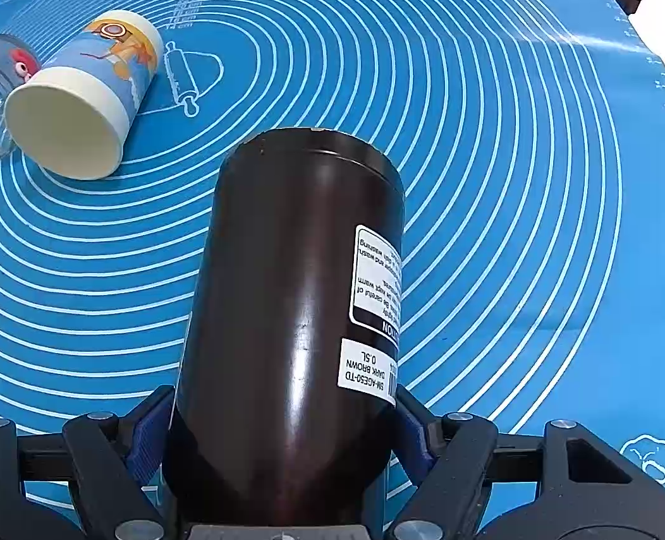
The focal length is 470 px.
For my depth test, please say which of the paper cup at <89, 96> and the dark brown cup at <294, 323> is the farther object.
The paper cup
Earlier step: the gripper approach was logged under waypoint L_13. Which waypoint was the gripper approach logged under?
The gripper approach was logged under waypoint L_13.
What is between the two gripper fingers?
A dark brown cylindrical container.
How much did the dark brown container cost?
Can't tell from the photo.
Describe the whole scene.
A black gripper is around a dark brown cylinder with white labels on its side. Below it is a blue mat printed with white curved lines. A paper cup with a cartoon picture lies on its side at the upper left, with part of another colourful item beside it.
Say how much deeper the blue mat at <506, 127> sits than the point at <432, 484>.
Approximately 15.8 cm
